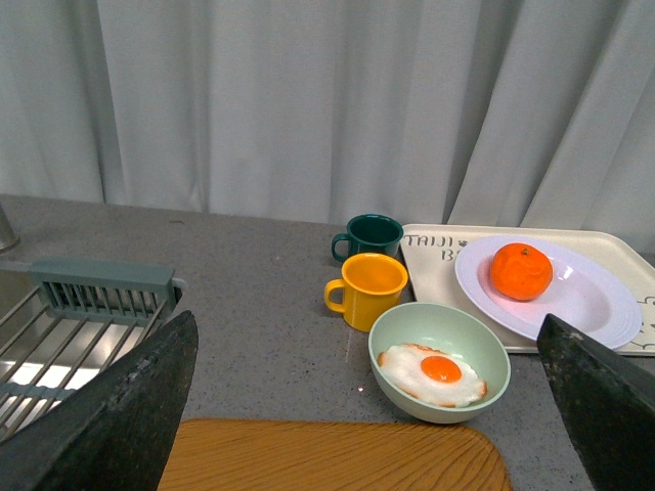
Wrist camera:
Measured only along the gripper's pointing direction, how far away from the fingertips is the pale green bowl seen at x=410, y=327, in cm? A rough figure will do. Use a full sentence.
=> The axial distance from the jaws to the pale green bowl seen at x=410, y=327 is 27 centimeters.
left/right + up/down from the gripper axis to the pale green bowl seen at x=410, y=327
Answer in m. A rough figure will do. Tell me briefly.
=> Move 0.08 meters right and 0.23 meters down.
